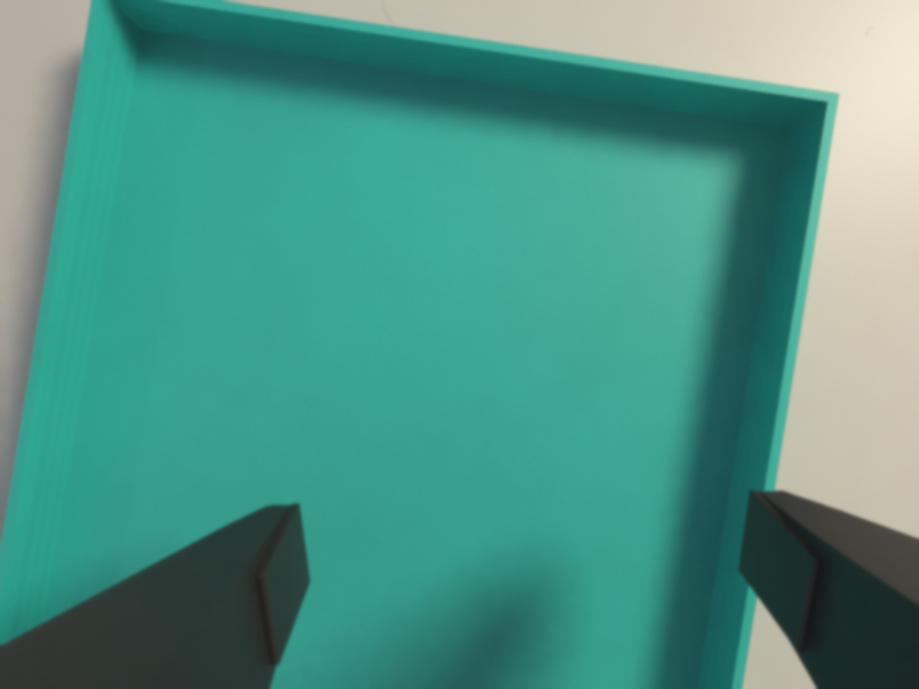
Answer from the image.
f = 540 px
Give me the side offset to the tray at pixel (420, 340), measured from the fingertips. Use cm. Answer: left by 2.3
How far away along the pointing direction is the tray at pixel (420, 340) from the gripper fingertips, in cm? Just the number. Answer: 4.7
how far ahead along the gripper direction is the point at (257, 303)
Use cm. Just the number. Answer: 5.1
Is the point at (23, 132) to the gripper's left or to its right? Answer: left
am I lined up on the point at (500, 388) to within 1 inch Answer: Yes
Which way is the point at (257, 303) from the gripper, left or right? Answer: left
